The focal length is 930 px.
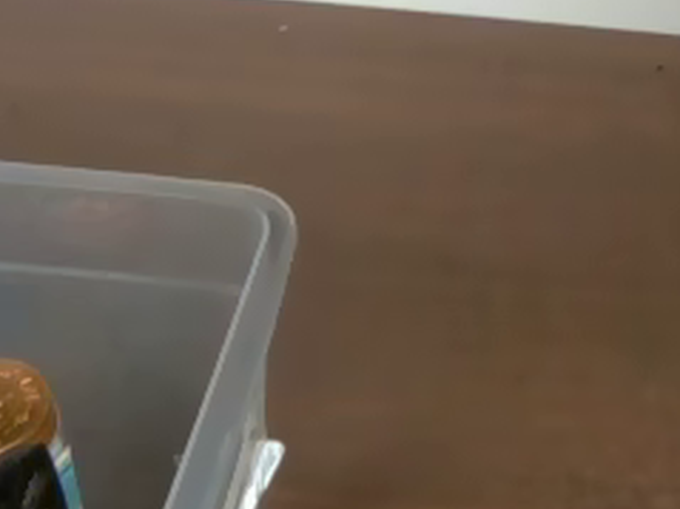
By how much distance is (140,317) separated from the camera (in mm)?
294

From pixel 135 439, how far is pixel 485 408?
0.118m

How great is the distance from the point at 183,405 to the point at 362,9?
0.373 m

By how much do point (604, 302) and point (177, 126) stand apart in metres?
0.237

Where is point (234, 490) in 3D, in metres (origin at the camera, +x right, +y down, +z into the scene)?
(-0.022, 0.052, 0.221)

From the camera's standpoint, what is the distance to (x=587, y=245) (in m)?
0.409

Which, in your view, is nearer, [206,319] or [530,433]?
[206,319]

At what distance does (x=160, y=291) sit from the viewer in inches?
11.33

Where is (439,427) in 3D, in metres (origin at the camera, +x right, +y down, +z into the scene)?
(0.036, 0.060, 0.330)

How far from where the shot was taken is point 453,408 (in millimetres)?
337

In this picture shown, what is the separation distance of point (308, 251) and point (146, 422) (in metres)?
0.116

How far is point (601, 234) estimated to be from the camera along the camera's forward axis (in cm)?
41.7

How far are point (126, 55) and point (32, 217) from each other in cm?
29.4

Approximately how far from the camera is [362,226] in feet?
1.386

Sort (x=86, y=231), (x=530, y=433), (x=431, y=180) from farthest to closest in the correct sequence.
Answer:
(x=431, y=180), (x=530, y=433), (x=86, y=231)

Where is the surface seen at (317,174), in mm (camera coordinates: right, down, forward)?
(-9, -39, 456)

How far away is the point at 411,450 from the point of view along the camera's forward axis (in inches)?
12.72

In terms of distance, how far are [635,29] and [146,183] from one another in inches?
16.81

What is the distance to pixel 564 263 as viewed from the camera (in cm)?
40.0

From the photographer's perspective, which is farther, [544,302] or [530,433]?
[544,302]

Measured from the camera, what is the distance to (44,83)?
52.3 cm

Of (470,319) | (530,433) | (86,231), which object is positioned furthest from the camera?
(470,319)

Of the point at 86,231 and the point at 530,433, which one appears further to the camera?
the point at 530,433
